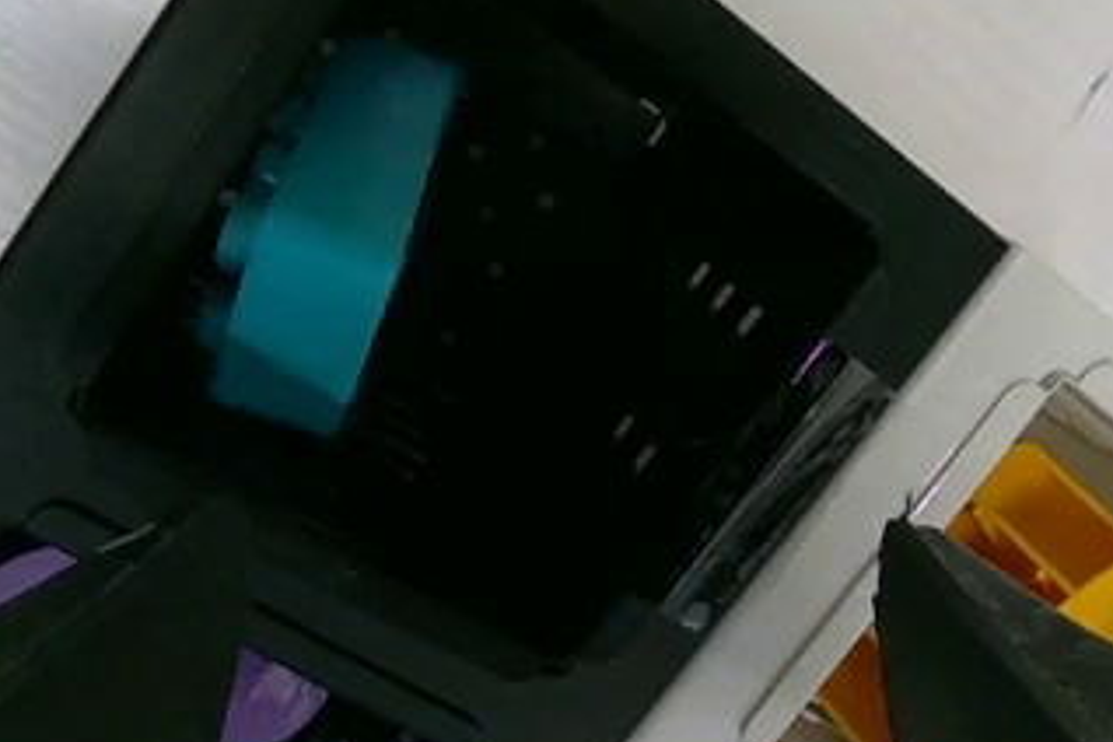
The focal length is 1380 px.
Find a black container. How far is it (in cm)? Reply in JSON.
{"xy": [673, 285], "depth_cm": 18.4}
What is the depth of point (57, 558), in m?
0.171
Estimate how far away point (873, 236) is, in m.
0.182
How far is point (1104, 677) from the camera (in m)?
0.096
